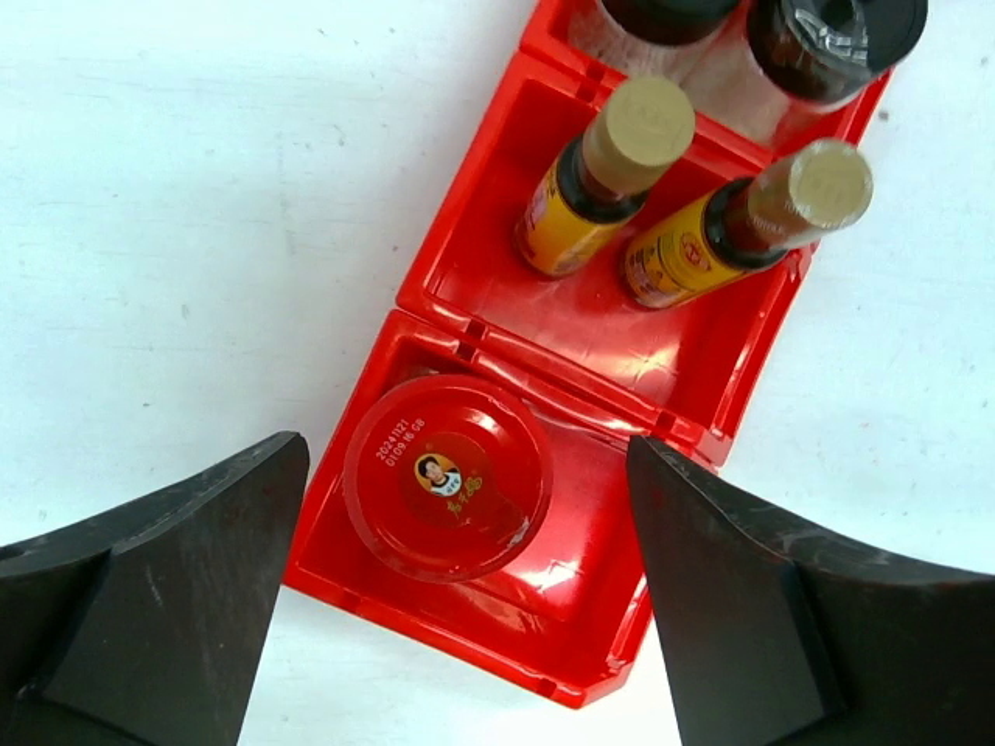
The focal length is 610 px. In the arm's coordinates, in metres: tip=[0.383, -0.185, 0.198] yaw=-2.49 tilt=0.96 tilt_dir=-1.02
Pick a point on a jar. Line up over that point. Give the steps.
Jar: at (446, 476)
Where the gripper would land: (450, 441)
Offset right in the picture: about -0.001 m
Offset up in the picture: about -0.010 m
Picture right, in the arm's axes = (cos(yaw), sin(yaw)) = (cos(-2.49), sin(-2.49)) = (-0.795, -0.606)
Picture up, in the arm's axes = (-sin(yaw), cos(yaw)) = (0.606, -0.795)
Move = offset right * picture right + offset up * picture up = -0.001 * (-0.795, -0.606) + (-0.010) * (0.606, -0.795) = (-0.005, 0.009) m
New position = tip + move = (0.383, -0.185) + (-0.005, 0.009) = (0.378, -0.176) m
Distance to move = sqrt((-0.005)^2 + 0.009^2) = 0.010 m
Lined up already (within 0.02 m)? 0.010 < 0.02, so yes
